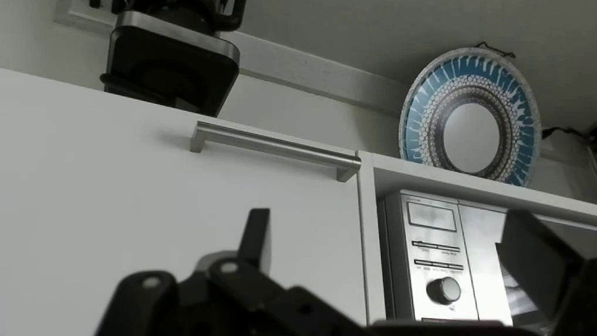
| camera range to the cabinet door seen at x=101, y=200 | 16.0 inches |
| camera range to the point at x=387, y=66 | 43.3 inches |
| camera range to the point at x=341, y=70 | 43.2 inches |
